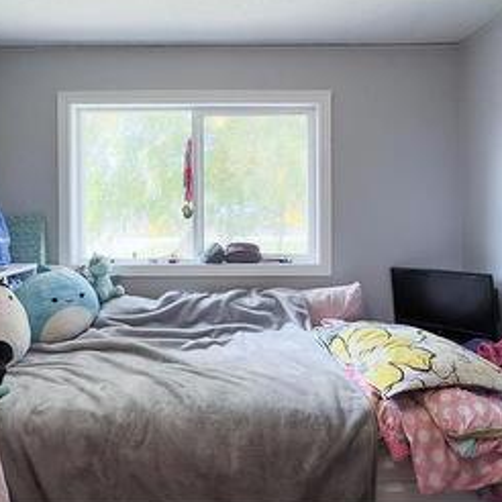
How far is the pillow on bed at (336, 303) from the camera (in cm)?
232.6
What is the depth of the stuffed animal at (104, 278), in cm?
230.1
